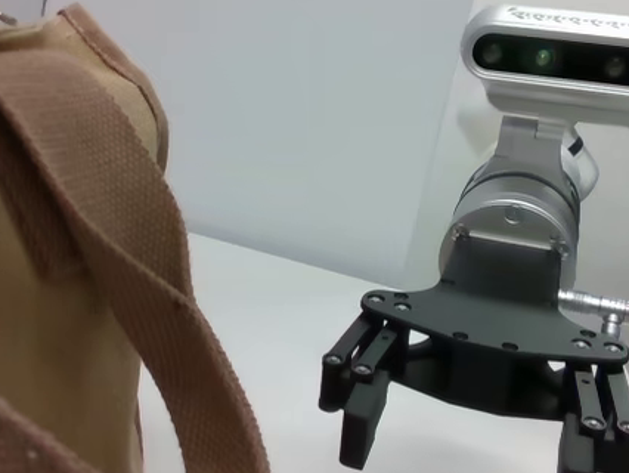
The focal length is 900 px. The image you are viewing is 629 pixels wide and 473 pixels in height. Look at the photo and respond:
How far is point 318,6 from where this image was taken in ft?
2.87

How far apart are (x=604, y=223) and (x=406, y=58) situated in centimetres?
97.6

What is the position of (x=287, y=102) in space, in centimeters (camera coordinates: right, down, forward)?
(-2.7, -13.5, 90.1)

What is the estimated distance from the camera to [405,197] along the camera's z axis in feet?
2.98

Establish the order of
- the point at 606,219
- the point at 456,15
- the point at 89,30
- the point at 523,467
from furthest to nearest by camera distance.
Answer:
1. the point at 606,219
2. the point at 456,15
3. the point at 523,467
4. the point at 89,30

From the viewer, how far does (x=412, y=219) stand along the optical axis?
913mm

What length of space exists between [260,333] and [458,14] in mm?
384

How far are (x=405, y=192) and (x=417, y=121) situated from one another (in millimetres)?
72

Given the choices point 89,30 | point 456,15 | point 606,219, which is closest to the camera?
point 89,30

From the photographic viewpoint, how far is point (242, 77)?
35.49 inches

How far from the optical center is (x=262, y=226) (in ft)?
3.06

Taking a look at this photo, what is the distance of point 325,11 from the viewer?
2.867 feet

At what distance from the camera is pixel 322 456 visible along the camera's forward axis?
50.8 centimetres

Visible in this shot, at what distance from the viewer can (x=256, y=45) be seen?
2.926ft

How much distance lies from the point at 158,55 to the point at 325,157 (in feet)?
0.66

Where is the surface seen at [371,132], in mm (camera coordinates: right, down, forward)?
(57, -104, 897)

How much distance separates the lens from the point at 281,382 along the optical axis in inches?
23.36

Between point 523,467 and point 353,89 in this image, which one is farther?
point 353,89

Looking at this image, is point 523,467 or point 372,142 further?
point 372,142

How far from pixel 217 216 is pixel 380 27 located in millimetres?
255

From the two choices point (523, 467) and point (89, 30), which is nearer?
point (89, 30)

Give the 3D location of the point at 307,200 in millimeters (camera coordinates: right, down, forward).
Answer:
(-7, -37, 921)

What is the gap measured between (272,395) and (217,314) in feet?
0.45
